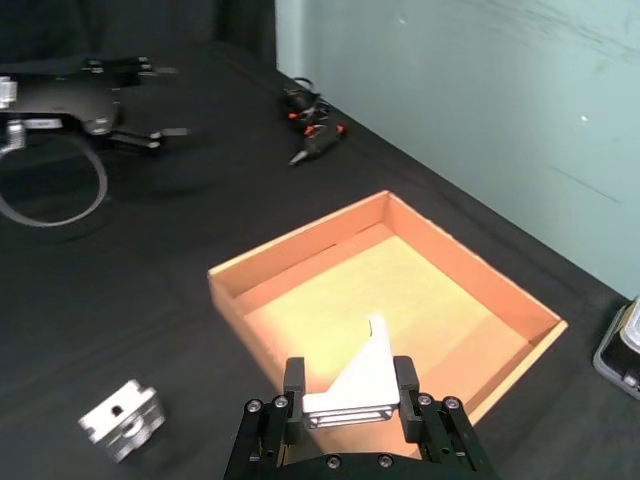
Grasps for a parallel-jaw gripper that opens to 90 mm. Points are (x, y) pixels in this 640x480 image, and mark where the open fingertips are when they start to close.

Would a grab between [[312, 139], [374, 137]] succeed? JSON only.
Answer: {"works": false, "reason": "finger_hits_object"}

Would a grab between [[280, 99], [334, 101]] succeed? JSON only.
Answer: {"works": false, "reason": "off_balance"}

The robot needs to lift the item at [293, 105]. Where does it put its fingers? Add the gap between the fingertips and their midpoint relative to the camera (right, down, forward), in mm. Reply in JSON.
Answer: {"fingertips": [[282, 122], [343, 122]], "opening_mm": 86, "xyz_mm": [-8, -164, 544]}

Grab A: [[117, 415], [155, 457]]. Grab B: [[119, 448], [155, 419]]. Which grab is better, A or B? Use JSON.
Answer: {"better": "A", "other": "too_narrow"}

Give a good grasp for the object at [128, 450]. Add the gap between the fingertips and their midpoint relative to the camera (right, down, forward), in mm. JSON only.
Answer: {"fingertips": [[107, 409], [171, 458]], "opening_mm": 55, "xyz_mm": [-112, 120, 243]}

